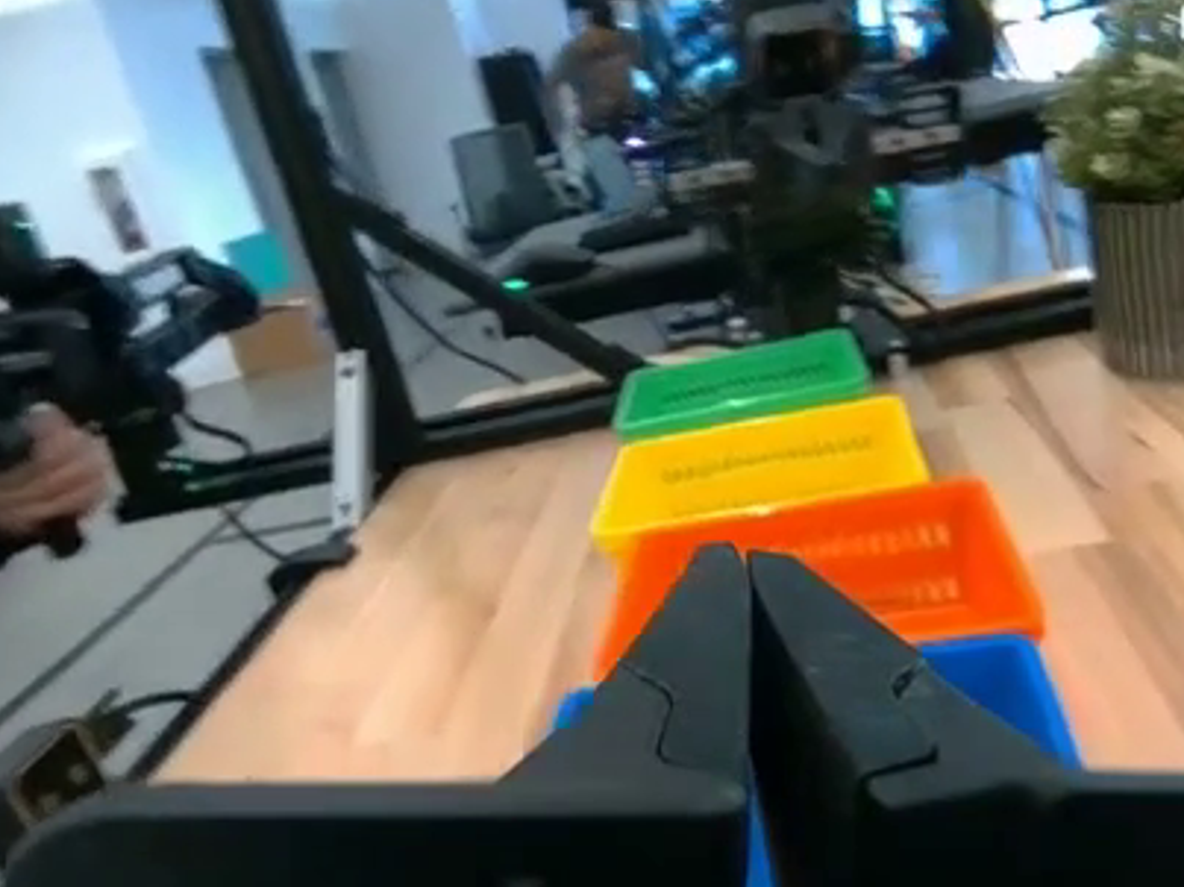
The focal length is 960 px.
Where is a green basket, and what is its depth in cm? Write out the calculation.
Location: (706, 397)
Edges: (617, 411), (864, 359)
Size in the image = √((864 - 617)² + (411 - 359)²) = 252 px
Physical size ≈ 15.6 cm
Depth = focal length · physical size / size in the image = 960 · 15.6 / 252 = 59.4 cm
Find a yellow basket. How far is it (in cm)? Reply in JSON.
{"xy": [835, 450], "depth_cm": 53.5}
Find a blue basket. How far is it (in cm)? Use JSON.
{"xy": [994, 671], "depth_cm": 29.5}
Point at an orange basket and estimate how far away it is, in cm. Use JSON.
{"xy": [909, 544], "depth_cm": 42.8}
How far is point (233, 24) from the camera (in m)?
0.685
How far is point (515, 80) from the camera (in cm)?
452.1
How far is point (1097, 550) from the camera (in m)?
0.439
